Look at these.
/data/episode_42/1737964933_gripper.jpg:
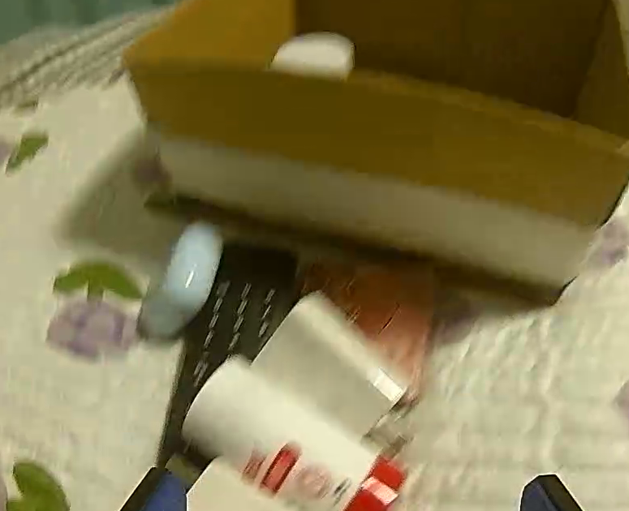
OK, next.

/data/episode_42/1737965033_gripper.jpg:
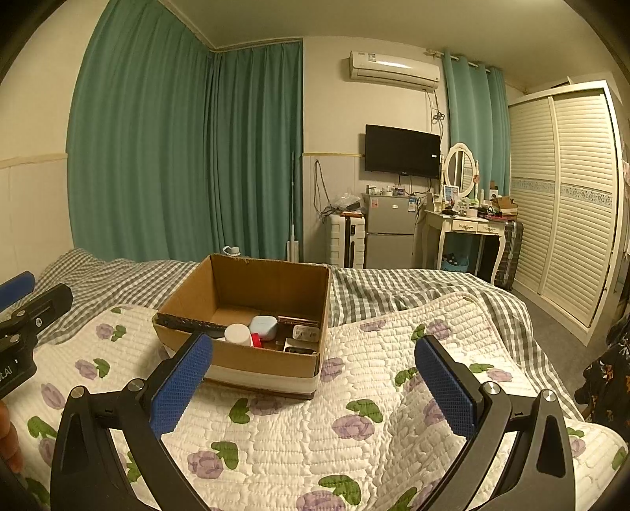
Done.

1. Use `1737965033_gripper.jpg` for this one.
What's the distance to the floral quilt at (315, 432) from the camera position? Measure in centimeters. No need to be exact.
The floral quilt at (315, 432) sits about 23 centimetres away.
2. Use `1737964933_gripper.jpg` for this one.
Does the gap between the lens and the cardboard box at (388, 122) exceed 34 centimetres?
No
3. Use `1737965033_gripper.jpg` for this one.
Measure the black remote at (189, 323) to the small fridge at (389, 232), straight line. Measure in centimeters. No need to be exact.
roughly 168 centimetres
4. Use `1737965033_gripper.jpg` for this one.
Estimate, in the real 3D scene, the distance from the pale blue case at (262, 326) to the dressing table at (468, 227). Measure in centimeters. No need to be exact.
184 centimetres
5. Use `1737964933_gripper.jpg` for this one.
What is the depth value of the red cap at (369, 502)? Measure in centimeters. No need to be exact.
Close to 14 centimetres.
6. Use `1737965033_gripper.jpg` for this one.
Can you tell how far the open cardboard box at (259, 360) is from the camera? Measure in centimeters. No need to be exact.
Depth: 24 centimetres.
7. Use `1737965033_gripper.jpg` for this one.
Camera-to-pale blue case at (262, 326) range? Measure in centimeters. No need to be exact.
Depth: 37 centimetres.
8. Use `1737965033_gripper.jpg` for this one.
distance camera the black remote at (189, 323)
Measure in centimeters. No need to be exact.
About 27 centimetres from the camera.
